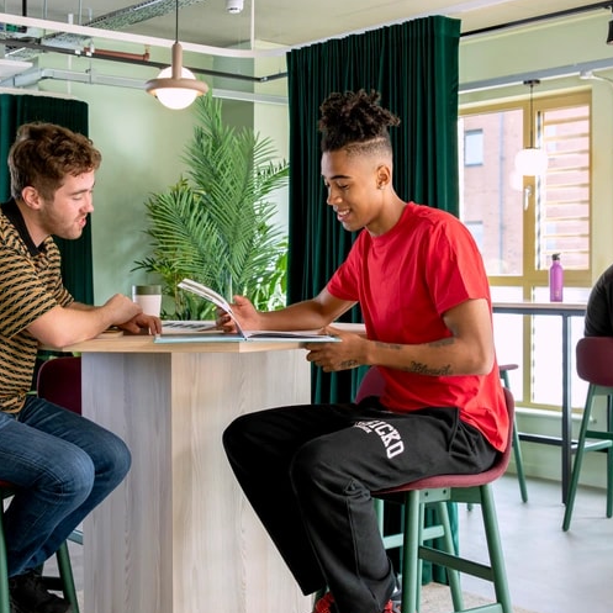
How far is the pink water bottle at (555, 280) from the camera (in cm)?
620.7
